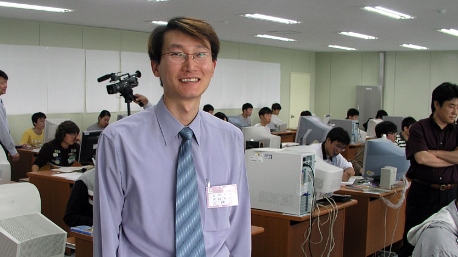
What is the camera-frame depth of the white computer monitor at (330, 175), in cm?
393.9
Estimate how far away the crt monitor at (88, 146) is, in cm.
538.3
